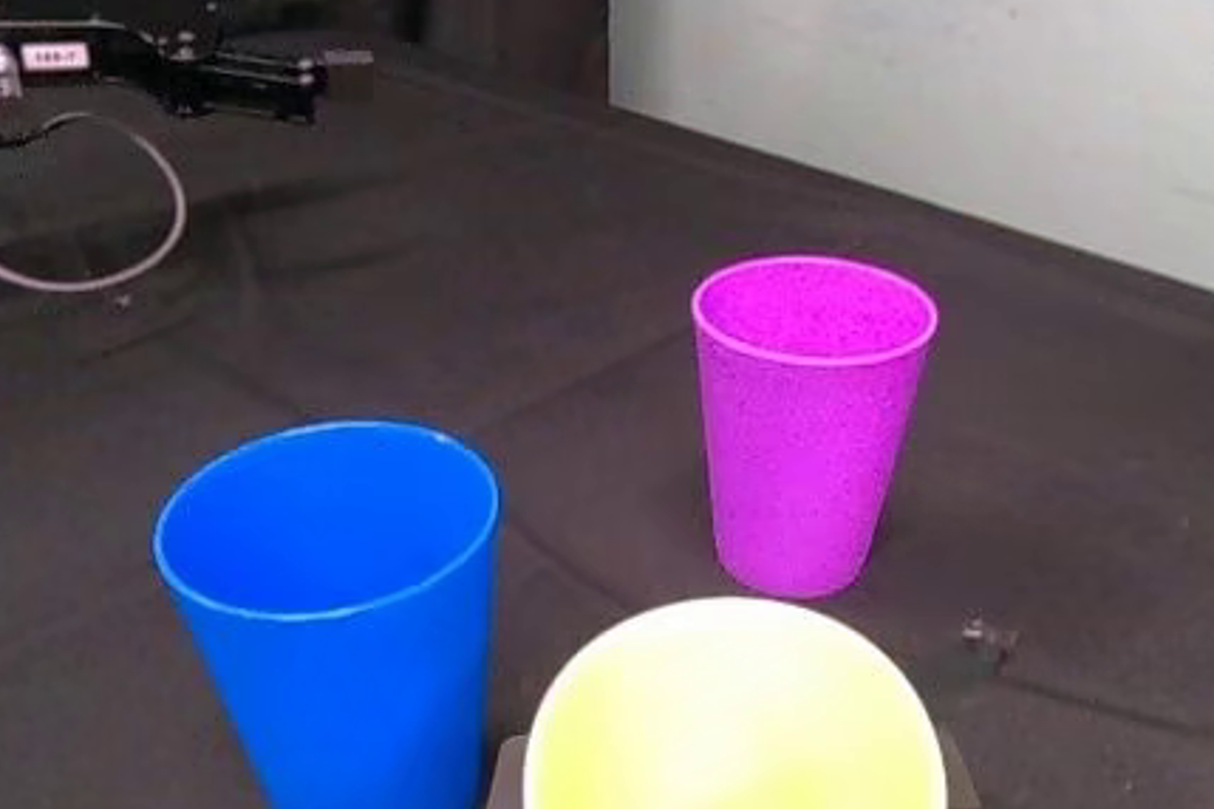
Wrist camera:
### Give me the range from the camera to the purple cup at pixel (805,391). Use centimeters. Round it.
27cm.

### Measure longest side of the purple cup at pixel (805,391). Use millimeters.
95mm.

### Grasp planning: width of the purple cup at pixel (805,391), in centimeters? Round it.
5cm.

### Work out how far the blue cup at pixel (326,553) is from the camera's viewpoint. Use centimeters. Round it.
25cm.

